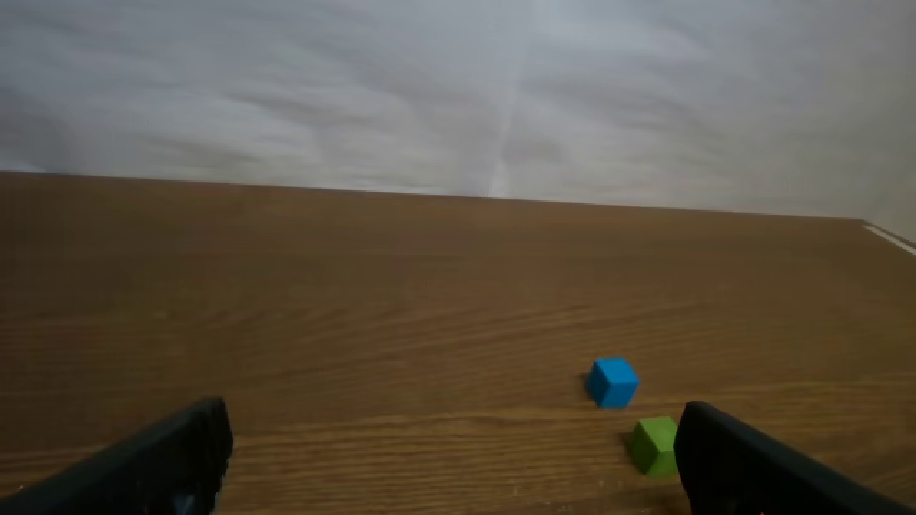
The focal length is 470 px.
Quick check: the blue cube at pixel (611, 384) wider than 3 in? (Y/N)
N
